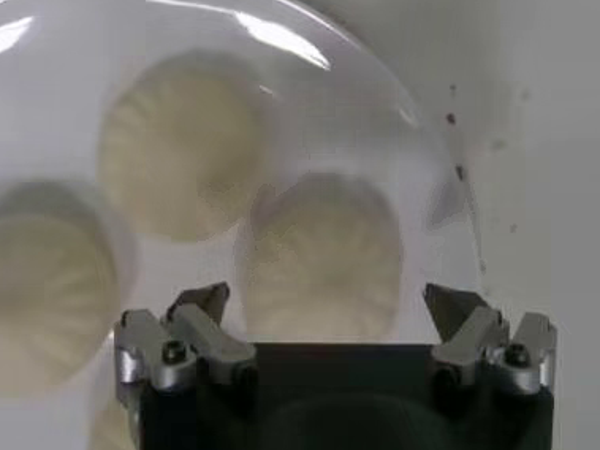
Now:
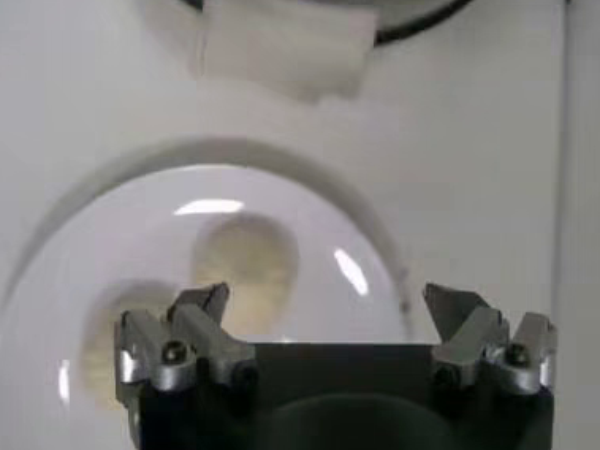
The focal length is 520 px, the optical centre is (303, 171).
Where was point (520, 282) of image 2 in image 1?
[594, 133]
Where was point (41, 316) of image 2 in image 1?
out of view
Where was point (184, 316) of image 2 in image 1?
on the gripper
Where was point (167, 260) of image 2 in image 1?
[26, 154]
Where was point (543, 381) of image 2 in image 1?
on the gripper
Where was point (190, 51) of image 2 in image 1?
out of view
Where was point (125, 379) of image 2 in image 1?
on the gripper
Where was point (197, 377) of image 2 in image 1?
on the gripper
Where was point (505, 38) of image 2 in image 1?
out of view
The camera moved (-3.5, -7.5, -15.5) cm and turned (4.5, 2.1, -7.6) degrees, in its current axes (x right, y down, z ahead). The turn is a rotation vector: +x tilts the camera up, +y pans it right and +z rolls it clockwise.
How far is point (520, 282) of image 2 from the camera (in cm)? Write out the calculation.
In image 1: (594, 133)
Lens distortion: small
Without the rotation = (594, 133) rotated by (-4.5, -2.1, 7.6) degrees = (569, 211)
Parallax in y = 211 - 282 = -71 px
Pixels from centre = 211 - 171 = 40 px
Depth = (focal length * move down - pixels from centre * move ahead) / parallax = (520 * (-7.5) - 40 * (-15.5)) / (-71) = (-3900 - (-620)) / (-71) = -3280 / (-71) = 46.2 cm
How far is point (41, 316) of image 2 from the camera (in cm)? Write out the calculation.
In image 1: out of view, so can't triangulate
Depth ≈ 37.7 cm
